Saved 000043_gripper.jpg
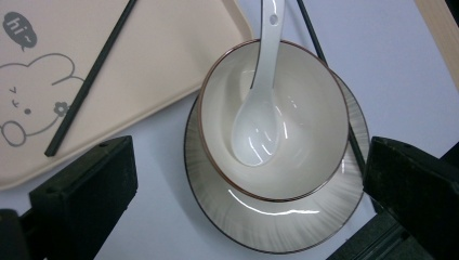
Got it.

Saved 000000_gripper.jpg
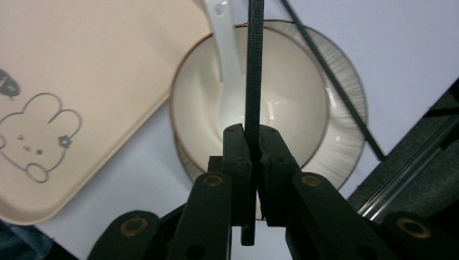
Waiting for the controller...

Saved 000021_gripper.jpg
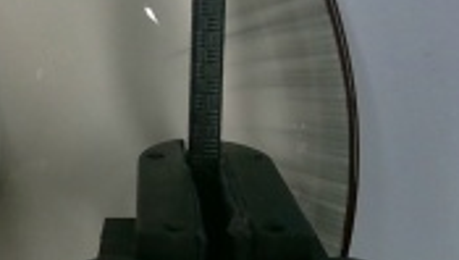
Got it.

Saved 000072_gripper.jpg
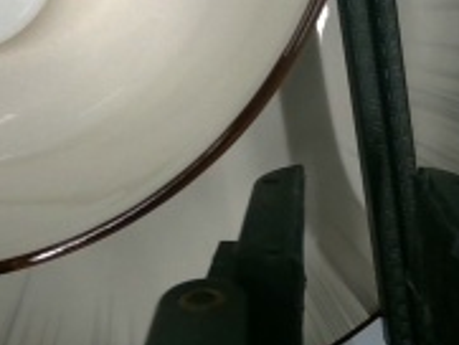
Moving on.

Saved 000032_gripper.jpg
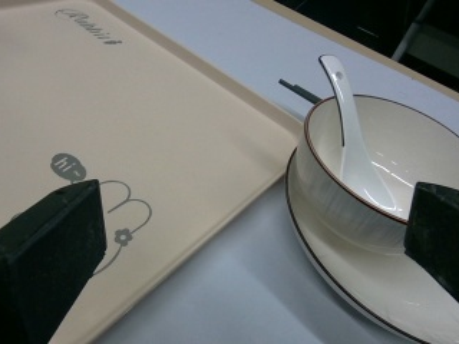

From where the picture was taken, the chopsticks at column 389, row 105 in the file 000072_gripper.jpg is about 94 millimetres away.
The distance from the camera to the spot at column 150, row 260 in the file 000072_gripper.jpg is 146 millimetres.
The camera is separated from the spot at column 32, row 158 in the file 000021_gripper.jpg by 115 millimetres.
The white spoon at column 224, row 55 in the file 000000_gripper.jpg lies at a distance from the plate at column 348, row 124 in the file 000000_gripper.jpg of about 143 millimetres.
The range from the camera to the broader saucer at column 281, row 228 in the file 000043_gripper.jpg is 218 millimetres.
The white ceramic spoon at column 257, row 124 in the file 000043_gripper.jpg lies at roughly 200 millimetres from the camera.
